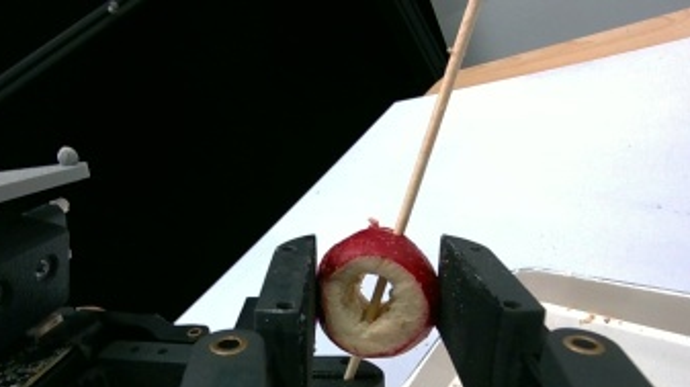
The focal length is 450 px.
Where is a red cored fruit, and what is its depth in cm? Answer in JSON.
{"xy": [377, 252], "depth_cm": 8.7}
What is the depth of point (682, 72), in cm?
29.4
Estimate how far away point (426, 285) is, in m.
0.09
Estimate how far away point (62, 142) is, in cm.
108.5
